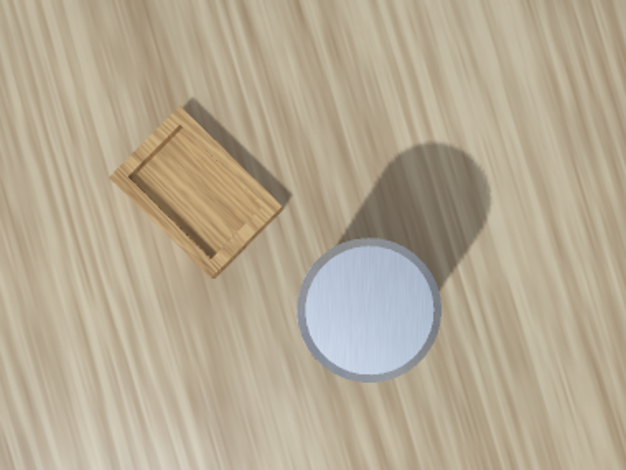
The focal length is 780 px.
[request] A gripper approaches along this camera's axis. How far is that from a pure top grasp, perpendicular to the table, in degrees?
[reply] 5°
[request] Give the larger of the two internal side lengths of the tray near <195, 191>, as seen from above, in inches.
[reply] 3 inches
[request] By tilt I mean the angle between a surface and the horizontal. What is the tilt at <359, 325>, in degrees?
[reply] 0°
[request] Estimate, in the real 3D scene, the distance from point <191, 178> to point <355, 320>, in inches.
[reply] 7 inches
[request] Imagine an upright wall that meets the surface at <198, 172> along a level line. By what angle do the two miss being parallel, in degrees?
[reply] 90°
